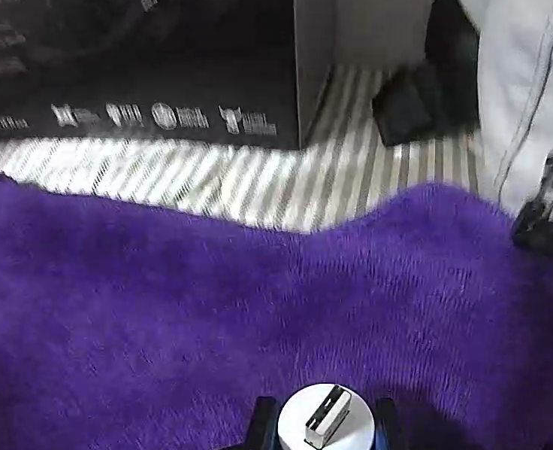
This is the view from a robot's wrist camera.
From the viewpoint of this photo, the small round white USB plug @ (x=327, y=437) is 9.6 cm away.
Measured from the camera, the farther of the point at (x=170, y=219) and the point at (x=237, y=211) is the point at (x=237, y=211).
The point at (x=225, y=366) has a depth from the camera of 14.1 cm.
